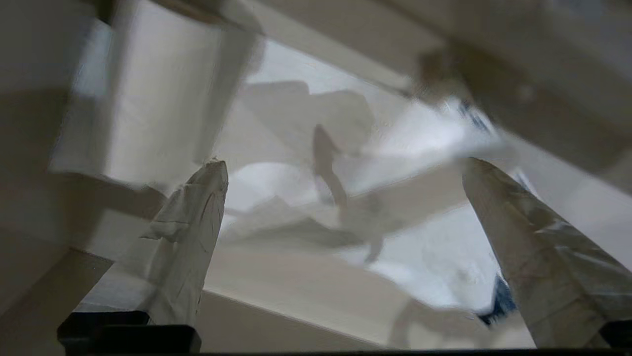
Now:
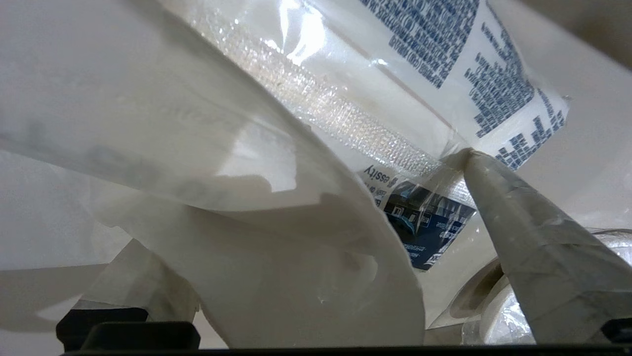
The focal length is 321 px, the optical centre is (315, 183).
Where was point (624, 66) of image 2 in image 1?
out of view
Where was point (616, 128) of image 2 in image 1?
out of view
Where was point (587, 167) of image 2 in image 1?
out of view
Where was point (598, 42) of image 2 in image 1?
out of view
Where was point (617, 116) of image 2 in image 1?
out of view
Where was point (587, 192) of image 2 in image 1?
out of view
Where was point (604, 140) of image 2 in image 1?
out of view
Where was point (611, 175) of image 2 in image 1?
out of view
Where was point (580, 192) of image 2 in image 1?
out of view
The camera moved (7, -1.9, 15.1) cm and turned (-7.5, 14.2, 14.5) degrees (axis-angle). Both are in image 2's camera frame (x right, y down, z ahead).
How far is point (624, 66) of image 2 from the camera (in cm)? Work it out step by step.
Match in image 1: out of view, so can't triangulate
Depth by eye ~ 17.6 cm
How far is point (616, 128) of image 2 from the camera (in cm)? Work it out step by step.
Match in image 1: out of view, so can't triangulate
Depth by eye ~ 21.0 cm
